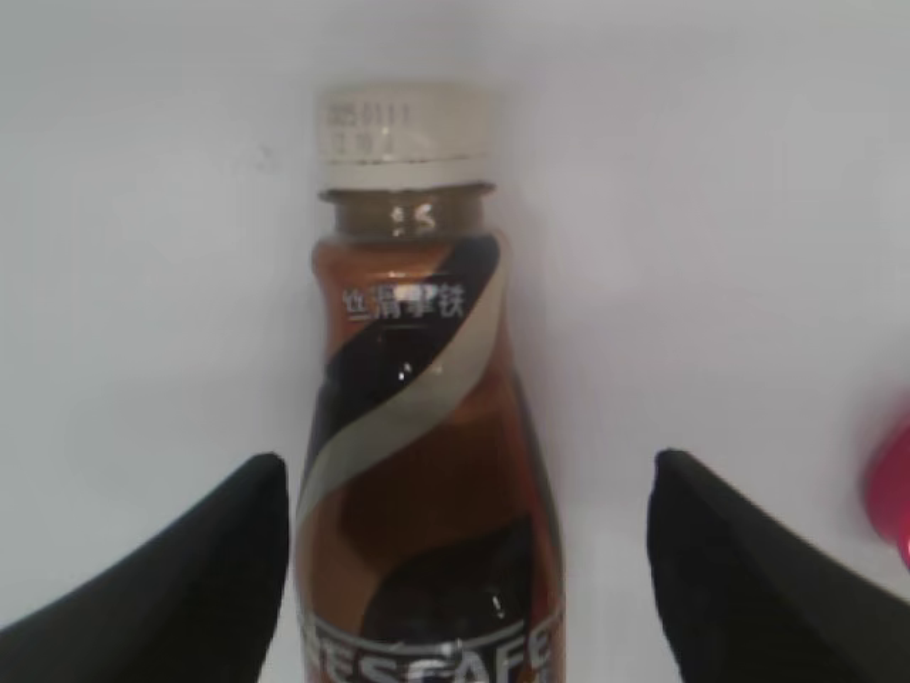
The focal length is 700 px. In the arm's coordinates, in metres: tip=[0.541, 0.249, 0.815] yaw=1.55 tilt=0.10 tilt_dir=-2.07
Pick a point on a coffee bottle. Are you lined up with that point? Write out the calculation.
Coffee bottle: pixel (420, 468)
Going straight down, the gripper lands at: (468, 502)
Gap right in the image ≈ -0.008 m
Gap up in the image ≈ 0.006 m
Image right, in the arm's axes = (cos(yaw), sin(yaw)) = (cos(1.55), sin(1.55)) = (0.021, 1.000)
Image up, in the arm's axes = (-sin(yaw), cos(yaw)) = (-1.000, 0.021)
Move = gap right × image right + gap up × image up = -0.008 × (0.021, 1.000) + 0.006 × (-1.000, 0.021) = (-0.006, -0.008) m
Goal = tip + move = (0.541, 0.249) + (-0.006, -0.008) = (0.535, 0.241) m
Length of the move = √((-0.006)² + (-0.008)²) = 0.010 m
Lined up (within 0.02 m)? 0.010 < 0.02, so yes
